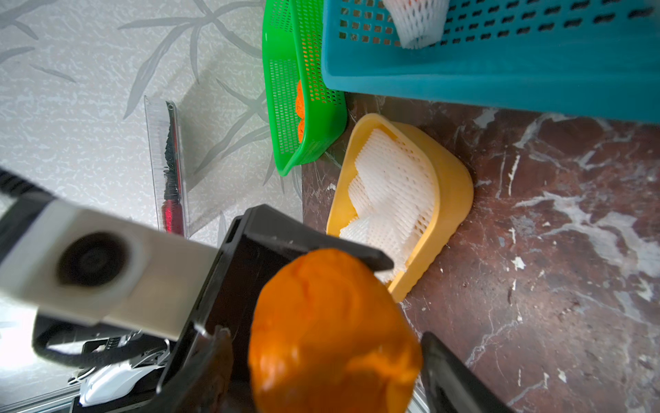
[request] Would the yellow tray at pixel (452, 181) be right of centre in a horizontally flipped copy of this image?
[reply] no
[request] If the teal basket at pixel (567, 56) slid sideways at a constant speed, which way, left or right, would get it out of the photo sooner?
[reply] right
